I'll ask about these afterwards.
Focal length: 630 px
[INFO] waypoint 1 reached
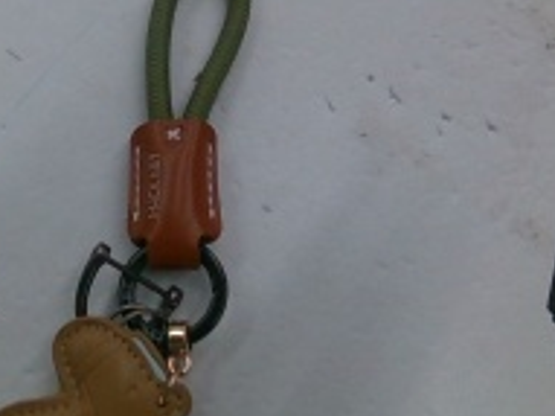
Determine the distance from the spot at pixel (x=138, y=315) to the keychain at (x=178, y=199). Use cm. about 3.0 centimeters
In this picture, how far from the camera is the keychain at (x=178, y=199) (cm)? about 15.9 centimeters
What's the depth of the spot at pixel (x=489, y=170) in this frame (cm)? about 19.2 centimeters
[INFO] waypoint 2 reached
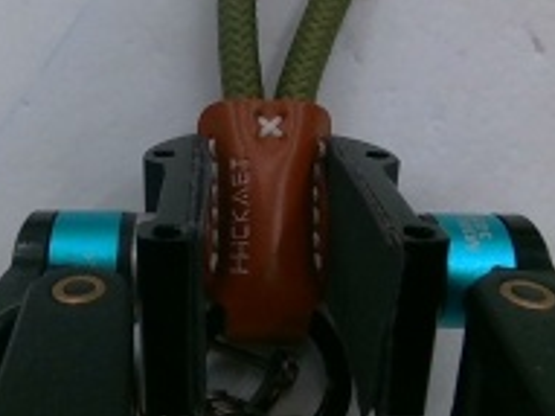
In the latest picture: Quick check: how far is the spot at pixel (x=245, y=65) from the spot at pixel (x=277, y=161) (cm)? about 1.8 centimeters
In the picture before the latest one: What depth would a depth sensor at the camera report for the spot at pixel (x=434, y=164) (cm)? about 18.9 centimeters
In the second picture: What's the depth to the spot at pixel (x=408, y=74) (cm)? about 11.7 centimeters
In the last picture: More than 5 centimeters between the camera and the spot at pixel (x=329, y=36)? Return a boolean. true
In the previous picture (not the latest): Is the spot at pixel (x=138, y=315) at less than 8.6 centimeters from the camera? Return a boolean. false
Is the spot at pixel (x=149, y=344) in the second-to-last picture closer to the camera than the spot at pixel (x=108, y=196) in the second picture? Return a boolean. false
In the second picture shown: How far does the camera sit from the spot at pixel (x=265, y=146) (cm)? about 8.8 centimeters
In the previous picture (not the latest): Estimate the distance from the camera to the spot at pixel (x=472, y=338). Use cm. about 17.4 centimeters
